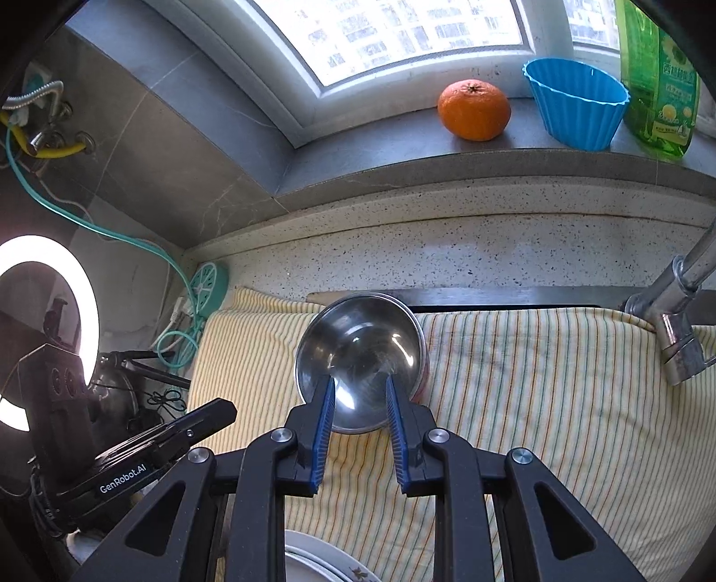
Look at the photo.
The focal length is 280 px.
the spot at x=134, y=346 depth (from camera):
44.6 cm
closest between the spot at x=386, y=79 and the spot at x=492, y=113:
the spot at x=492, y=113
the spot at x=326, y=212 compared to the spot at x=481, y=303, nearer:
the spot at x=481, y=303
